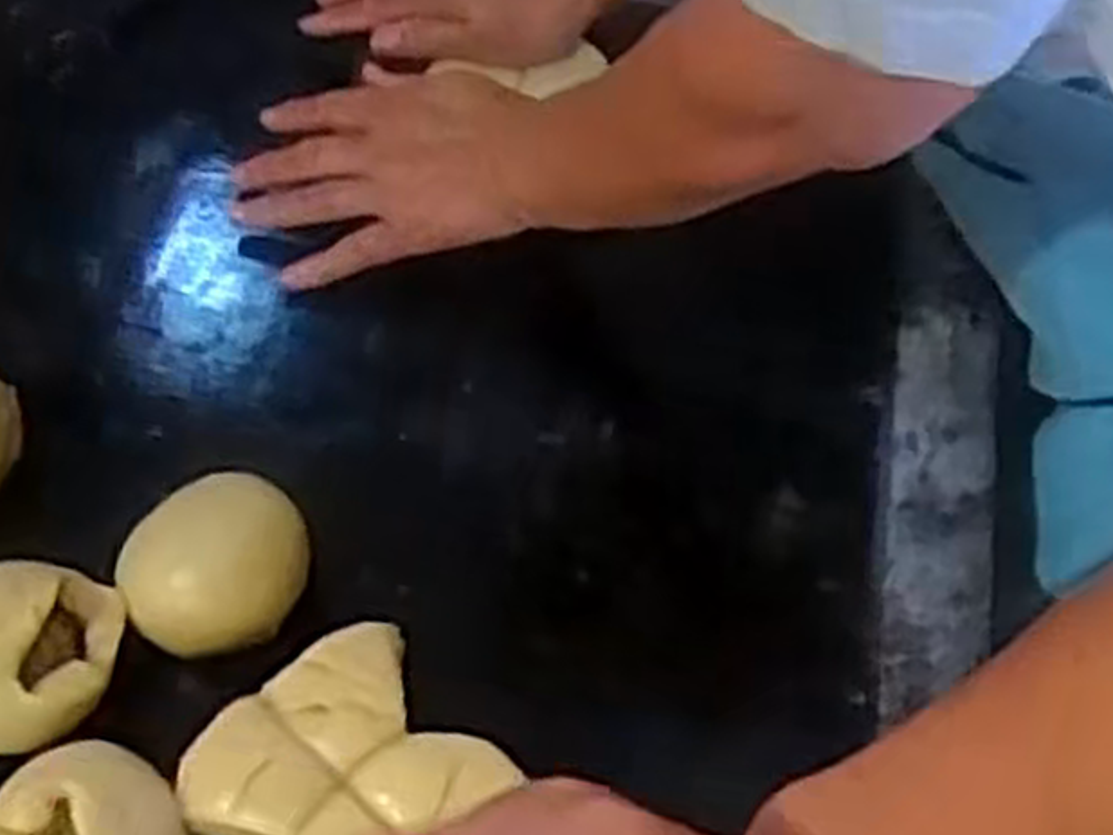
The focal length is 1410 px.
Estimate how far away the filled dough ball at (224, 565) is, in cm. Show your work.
Endpoints: (114, 568), (310, 568)
Real size ≈ 8.5 cm
Size in pixels = 310 − 114 = 196 px
Depth = focal length × real size ÷ size in pixels = 1410 × 8.5 ÷ 196 = 61.1 cm
